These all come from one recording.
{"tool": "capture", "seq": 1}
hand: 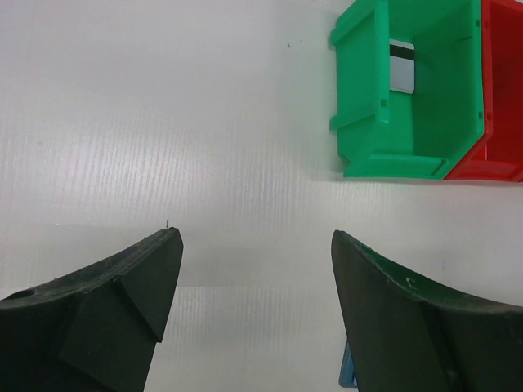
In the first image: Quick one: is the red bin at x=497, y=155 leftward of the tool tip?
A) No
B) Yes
A)
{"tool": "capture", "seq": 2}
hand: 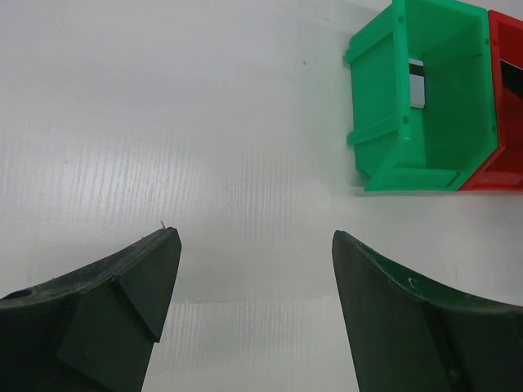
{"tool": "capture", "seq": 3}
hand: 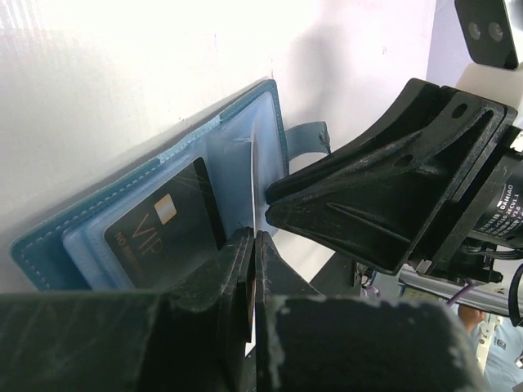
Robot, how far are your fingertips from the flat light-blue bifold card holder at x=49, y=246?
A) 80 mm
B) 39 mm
A)
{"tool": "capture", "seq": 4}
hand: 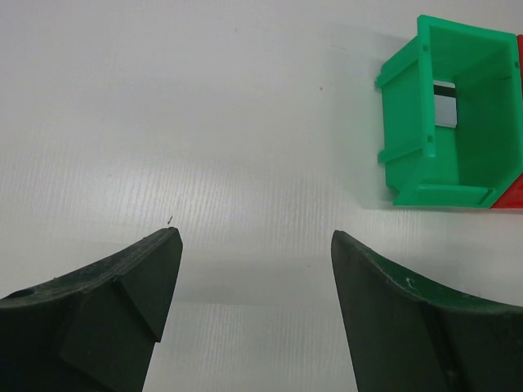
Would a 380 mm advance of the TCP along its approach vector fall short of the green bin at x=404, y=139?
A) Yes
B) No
B)
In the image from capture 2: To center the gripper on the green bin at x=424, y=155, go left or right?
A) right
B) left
A)
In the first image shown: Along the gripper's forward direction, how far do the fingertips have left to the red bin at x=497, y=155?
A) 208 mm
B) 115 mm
A)
